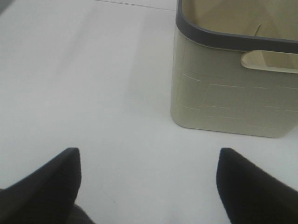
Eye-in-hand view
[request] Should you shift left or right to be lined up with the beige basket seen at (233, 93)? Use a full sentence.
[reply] With respect to the fingers, the beige basket seen at (233, 93) is located on the right.
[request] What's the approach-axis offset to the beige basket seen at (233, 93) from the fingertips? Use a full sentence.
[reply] In the pointing direction, the distance still to close between the jaws and the beige basket seen at (233, 93) is 20.9 centimetres.
